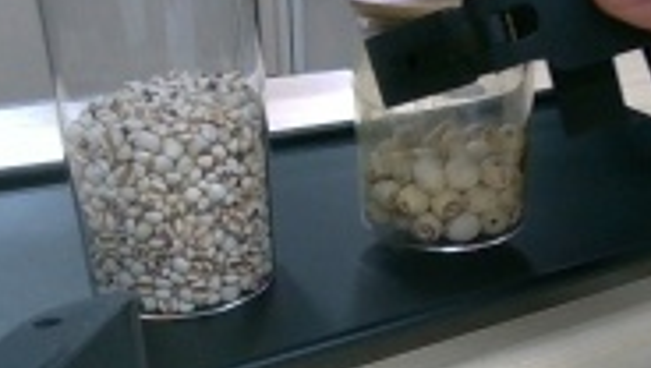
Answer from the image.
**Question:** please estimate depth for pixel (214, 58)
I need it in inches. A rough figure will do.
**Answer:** 9

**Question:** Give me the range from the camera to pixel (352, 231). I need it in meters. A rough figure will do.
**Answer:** 0.33

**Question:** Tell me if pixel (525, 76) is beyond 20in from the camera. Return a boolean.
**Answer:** False

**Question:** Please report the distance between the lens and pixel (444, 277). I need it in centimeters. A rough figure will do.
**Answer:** 29

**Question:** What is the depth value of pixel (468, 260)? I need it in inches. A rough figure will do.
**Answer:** 12

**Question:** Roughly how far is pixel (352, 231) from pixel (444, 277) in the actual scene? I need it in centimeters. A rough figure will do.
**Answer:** 5

